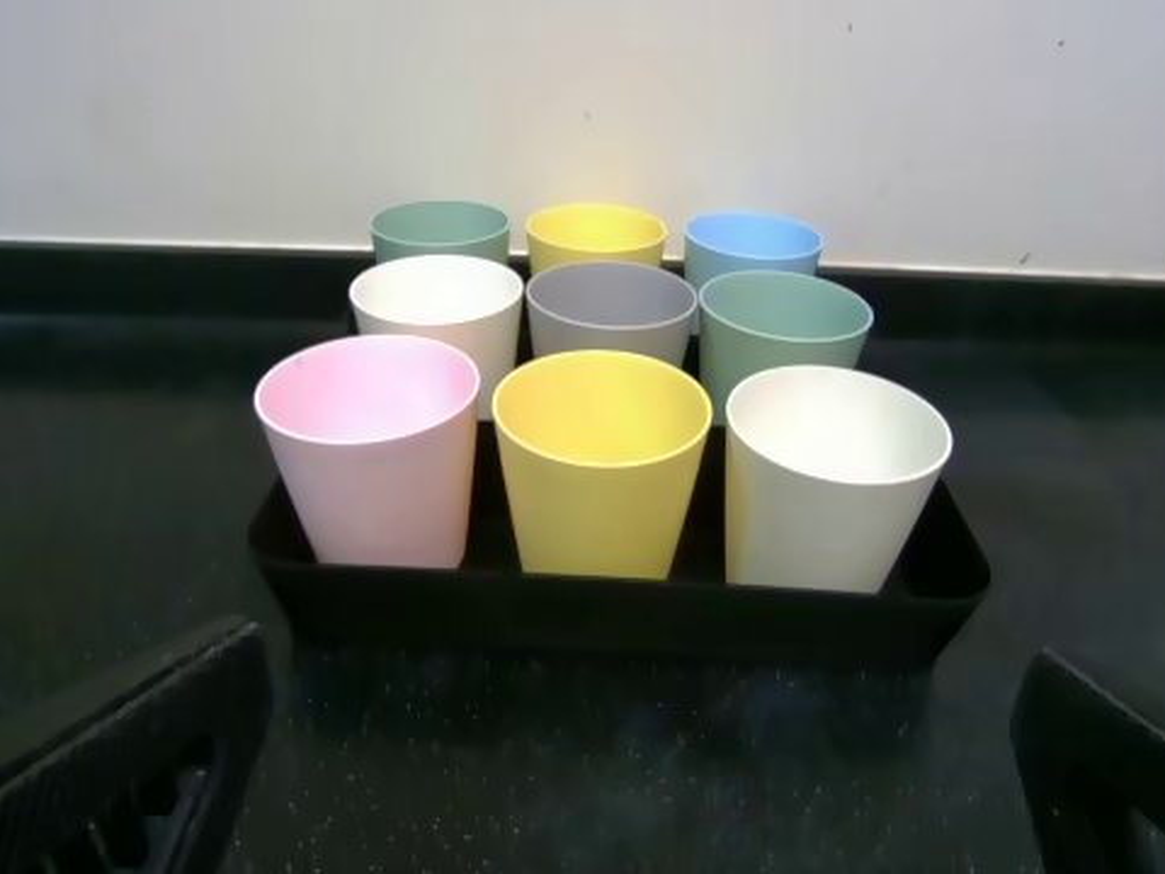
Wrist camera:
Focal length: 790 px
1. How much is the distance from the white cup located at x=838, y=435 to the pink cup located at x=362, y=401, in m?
about 0.182 metres
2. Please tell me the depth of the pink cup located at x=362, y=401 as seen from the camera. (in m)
about 0.303 metres
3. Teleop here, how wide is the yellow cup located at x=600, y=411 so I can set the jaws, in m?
about 0.064 metres
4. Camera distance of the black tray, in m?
about 0.275 metres
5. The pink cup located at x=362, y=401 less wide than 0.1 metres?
yes
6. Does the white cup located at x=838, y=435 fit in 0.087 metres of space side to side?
yes
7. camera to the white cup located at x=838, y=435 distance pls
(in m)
about 0.298 metres
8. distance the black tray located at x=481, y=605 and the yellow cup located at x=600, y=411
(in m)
about 0.085 metres
